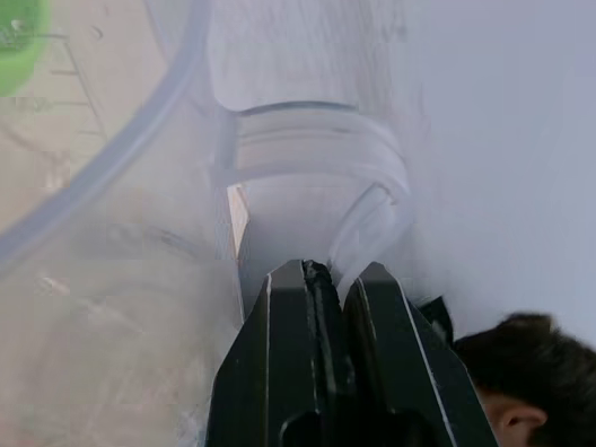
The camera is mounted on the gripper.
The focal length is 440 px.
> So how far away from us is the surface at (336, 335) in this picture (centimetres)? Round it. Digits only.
7
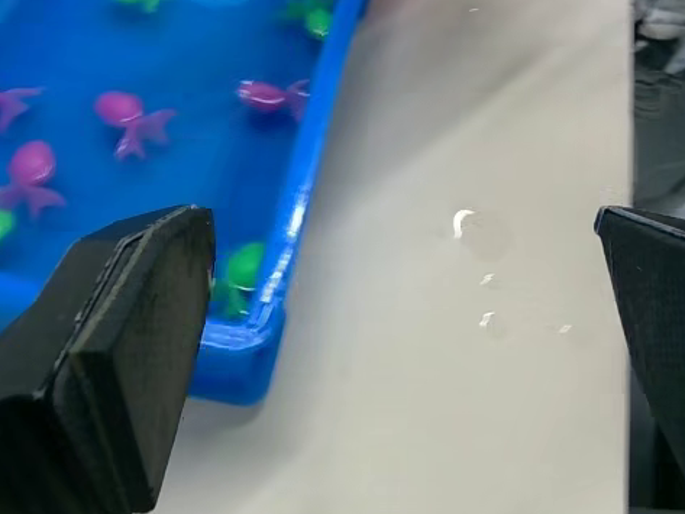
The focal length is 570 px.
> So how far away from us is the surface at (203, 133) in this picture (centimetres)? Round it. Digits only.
26
